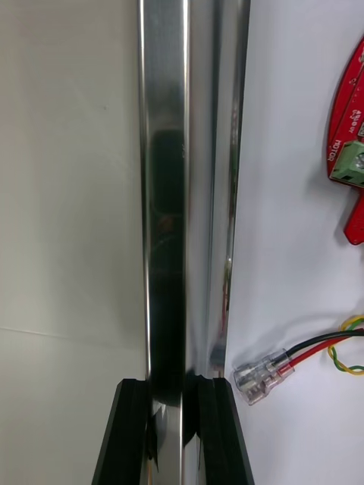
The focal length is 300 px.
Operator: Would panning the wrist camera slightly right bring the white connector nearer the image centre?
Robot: Yes.
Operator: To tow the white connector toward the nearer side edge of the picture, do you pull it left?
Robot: No.
